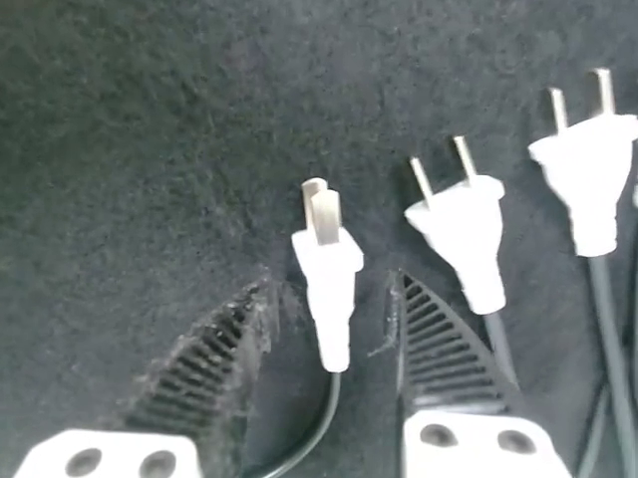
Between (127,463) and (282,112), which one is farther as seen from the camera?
(282,112)

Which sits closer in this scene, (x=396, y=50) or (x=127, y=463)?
(x=127, y=463)

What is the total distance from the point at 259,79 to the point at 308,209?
3.4cm

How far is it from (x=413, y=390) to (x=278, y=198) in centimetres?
5.9

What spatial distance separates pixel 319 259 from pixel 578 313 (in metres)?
0.089

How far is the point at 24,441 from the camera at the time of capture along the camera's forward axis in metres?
0.128

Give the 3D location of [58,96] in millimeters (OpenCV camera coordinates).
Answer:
(-63, -33, 104)

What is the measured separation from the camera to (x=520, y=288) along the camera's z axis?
13.8 cm

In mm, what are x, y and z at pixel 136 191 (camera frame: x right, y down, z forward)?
(-48, -12, 113)

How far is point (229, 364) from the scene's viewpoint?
9.8 cm

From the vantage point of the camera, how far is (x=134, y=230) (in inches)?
4.56

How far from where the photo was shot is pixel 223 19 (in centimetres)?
10.4

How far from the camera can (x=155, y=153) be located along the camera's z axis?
111 millimetres

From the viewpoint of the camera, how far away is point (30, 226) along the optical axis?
0.112m

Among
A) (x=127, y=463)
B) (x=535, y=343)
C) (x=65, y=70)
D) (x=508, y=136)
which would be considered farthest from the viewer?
(x=535, y=343)

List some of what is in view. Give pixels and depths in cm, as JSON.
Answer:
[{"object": "two-prong plug", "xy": [329, 260], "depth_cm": 11.5}]

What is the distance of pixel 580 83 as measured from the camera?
0.399ft

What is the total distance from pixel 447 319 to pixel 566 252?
0.182 ft
